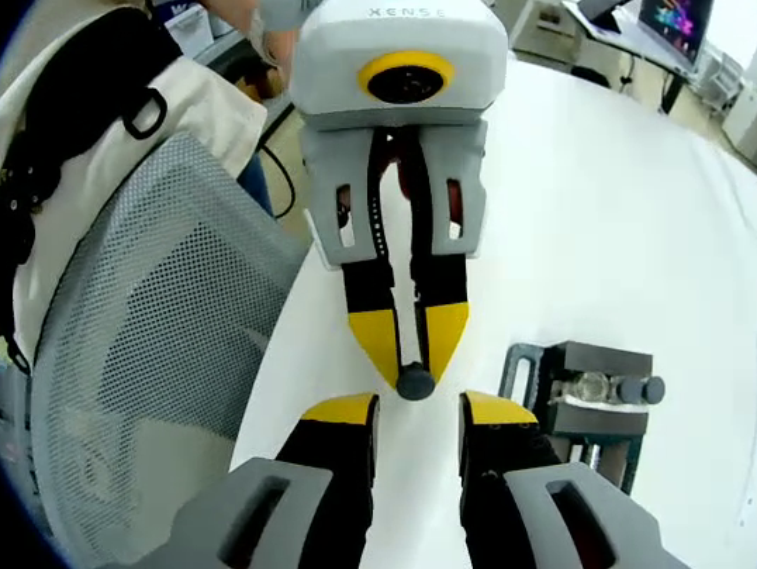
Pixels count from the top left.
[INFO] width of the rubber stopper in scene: 0.7 inches.
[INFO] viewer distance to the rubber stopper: 5.1 inches.
